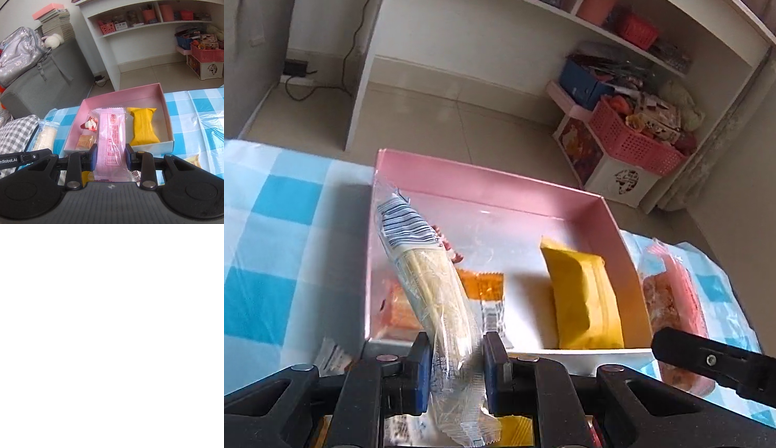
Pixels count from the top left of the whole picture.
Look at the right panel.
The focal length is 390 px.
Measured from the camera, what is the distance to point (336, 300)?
0.264m

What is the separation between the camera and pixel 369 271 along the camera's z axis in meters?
0.245

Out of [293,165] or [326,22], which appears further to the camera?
[326,22]

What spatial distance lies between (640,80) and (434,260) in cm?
118.6

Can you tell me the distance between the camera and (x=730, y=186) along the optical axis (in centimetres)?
106.5

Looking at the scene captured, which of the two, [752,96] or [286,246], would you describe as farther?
[752,96]

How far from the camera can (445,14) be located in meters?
1.054

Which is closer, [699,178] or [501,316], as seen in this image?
[501,316]

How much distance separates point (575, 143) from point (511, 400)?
123.8 centimetres

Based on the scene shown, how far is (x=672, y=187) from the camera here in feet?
3.910

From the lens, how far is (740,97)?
0.960 m

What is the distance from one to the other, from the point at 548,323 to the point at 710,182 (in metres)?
1.058

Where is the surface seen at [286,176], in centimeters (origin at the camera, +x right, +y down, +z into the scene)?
(-19.8, -4.8, 32.2)

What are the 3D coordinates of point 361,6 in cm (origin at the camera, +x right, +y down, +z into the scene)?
(-37.2, -62.1, 92.3)

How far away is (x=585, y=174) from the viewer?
3.916 ft

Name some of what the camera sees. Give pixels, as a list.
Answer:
- clear-wrapped pale wafer pack (429,289)

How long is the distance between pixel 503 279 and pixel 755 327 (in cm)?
97.0

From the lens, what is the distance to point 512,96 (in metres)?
1.315
